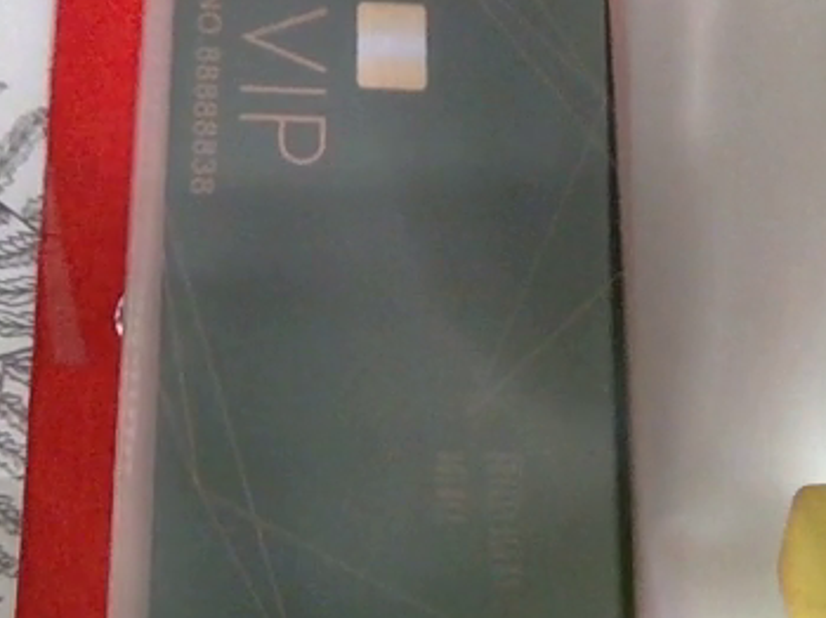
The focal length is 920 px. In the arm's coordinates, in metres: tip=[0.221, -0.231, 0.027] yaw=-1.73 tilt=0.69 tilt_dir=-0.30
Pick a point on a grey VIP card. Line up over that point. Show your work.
Grey VIP card: pixel (390, 480)
Where the gripper would land: (348, 532)
Error right in the image ~ 0.004 m
Error up in the image ~ 0.006 m
Image right, in the arm's axes = (cos(yaw), sin(yaw)) = (cos(-1.73), sin(-1.73)) = (-0.159, -0.987)
Image up, in the arm's axes = (-sin(yaw), cos(yaw)) = (0.987, -0.159)
Move = error right * image right + error up * image up = 0.004 * (-0.159, -0.987) + 0.006 * (0.987, -0.159) = (0.005, -0.005) m
New position = tip + move = (0.221, -0.231) + (0.005, -0.005) = (0.226, -0.236) m
Length of the move = sqrt(0.005**2 + (-0.005)**2) = 0.007 m
Already lined up (within 0.02 m)? 0.007 < 0.02, so yes
